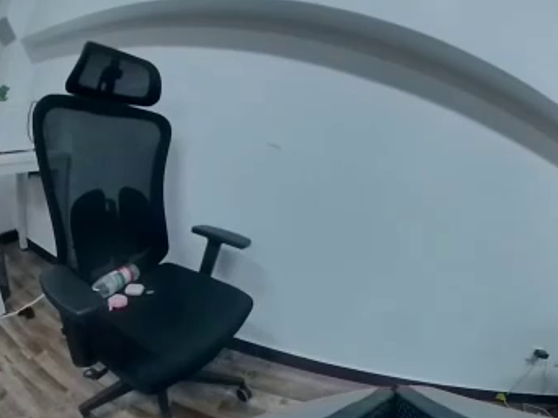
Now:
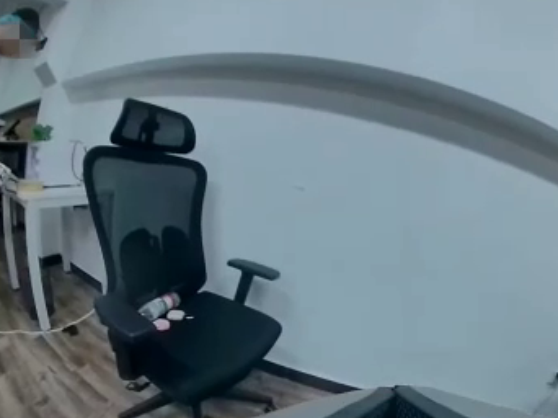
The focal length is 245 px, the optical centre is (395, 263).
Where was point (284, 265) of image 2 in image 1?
[255, 232]
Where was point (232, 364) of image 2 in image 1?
[199, 345]
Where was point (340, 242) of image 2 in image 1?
[317, 207]
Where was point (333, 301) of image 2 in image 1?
[309, 272]
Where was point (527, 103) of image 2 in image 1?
[527, 72]
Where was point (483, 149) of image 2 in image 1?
[476, 116]
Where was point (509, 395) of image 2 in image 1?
[488, 370]
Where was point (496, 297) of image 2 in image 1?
[480, 271]
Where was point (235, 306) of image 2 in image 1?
[201, 278]
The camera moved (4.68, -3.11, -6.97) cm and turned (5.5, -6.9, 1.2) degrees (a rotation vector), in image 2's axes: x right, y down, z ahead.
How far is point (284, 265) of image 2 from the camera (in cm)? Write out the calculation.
Same point in image 1: (255, 232)
Lens distortion: too large to triangulate
Estimated depth ≈ 108.1 cm
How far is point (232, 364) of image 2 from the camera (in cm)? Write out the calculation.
Same point in image 1: (199, 345)
Lens distortion: too large to triangulate
Estimated depth ≈ 66.8 cm
